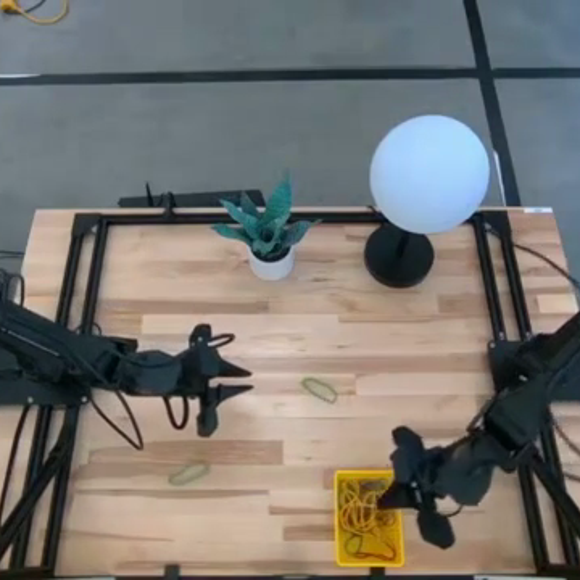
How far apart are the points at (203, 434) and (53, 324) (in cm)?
28.0
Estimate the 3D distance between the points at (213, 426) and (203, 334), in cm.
15.8
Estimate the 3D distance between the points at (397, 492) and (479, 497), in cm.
17.8
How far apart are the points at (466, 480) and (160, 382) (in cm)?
43.4
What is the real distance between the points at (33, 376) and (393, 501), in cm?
64.7
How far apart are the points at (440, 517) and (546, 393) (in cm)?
23.2
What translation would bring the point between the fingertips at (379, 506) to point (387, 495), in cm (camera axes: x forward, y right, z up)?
-1.3, 1.0, 2.3
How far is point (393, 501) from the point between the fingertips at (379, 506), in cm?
3.9
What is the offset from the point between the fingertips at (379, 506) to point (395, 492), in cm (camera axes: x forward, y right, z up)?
-1.5, 2.3, 2.9
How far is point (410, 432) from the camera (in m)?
0.840
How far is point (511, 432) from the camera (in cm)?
70.6
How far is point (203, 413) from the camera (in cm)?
80.3
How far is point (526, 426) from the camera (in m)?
0.699
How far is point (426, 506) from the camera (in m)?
0.753
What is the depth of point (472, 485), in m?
0.662
